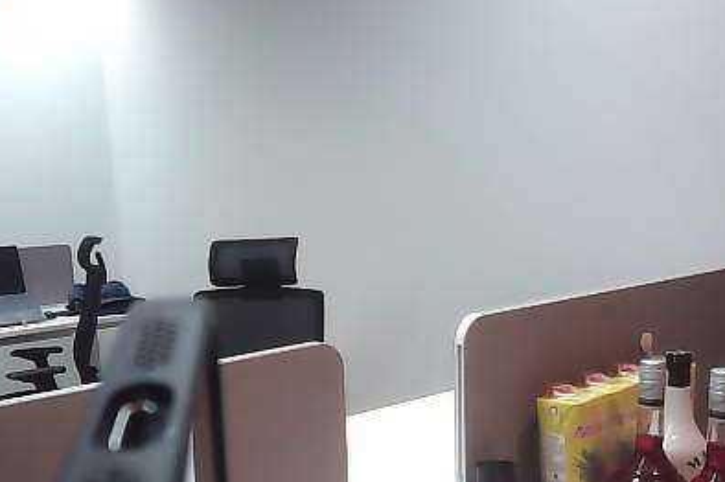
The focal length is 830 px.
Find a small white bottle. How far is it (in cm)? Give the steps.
Location: (683, 442)
Opposite edges: (684, 350), (684, 477)
Size in the image = 477 − 350 = 127 px
True size ≈ 16.1 cm
Depth = focal length × true size / size in the image = 830 × 16.1 / 127 = 105.2 cm
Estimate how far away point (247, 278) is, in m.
2.797
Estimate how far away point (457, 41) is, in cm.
277.9
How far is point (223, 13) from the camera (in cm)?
382.3
